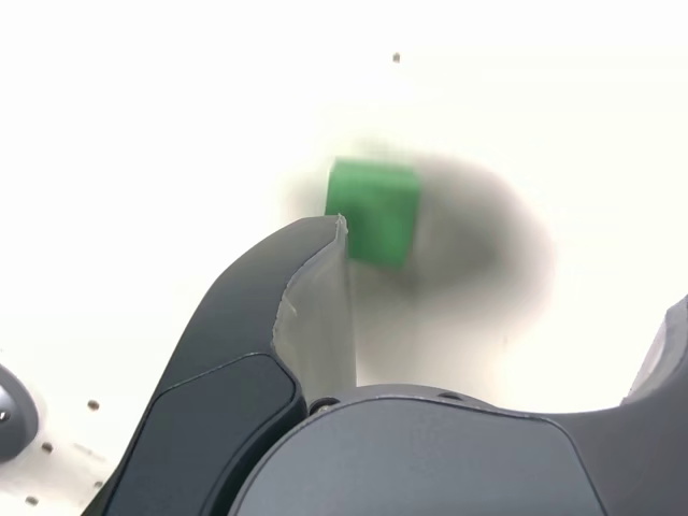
What's the z-distance of the point at (214, 168) from the camera? No need to be exact. Reply in plain English.
Depth: 225 millimetres.
The point at (642, 47) and the point at (482, 390): how much farther off is the second one? No need to be exact. Reply in plain English.
About 80 millimetres.
Distance from the green cube located at (372, 209) to the point at (642, 47)? No need to be exact. Reply in plain English.
Straight line: 140 millimetres.
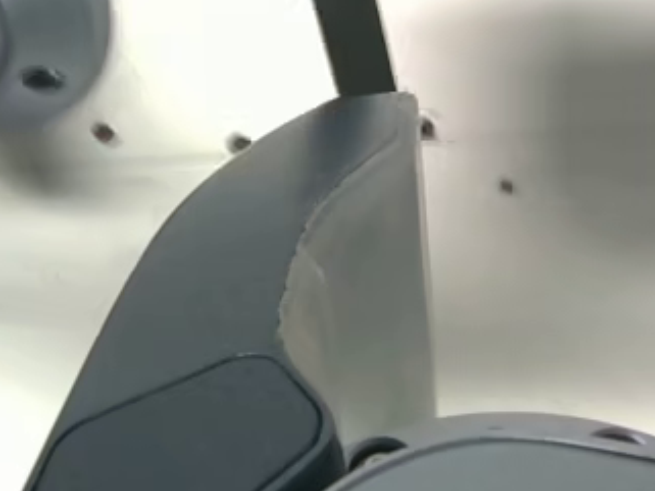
What's the z-distance of the point at (576, 251) from the camera? No need to be exact. Reply in plain English.
Depth: 273 millimetres.
The point at (35, 1) and the point at (3, 125): how much farther off is the second one? No need to be exact. Reply in plain English.
About 38 millimetres.
Distance from the point at (331, 25) to the point at (3, 125)? No need to be exact. Reply in plain English.
Straight line: 120 millimetres.
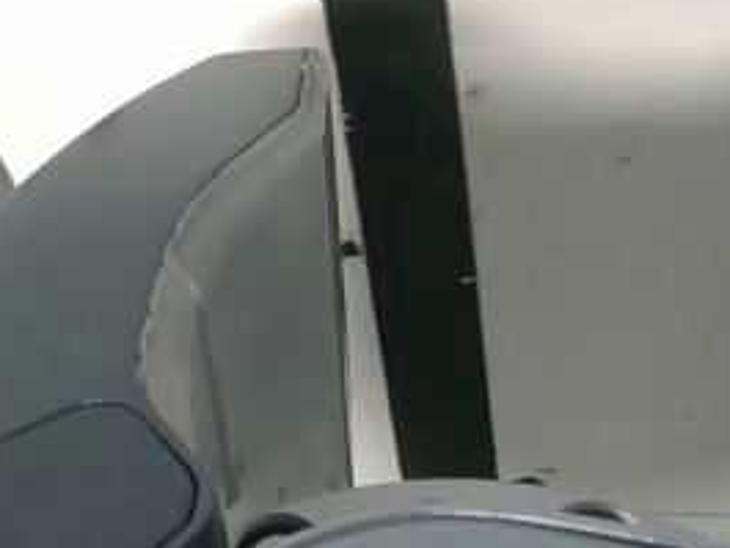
What's the z-distance of the black strip located at (392, 106) from the camera? No need to be exact. Reply in plain English.
Depth: 180 millimetres.
The point at (169, 480) and the point at (497, 428): how much farther off is the second one? No need to be exact. Reply in plain English.
About 147 millimetres.
Distance from the black strip located at (392, 106) to the point at (632, 285)? No need to be exact. Reply in plain English.
Straight line: 54 millimetres.
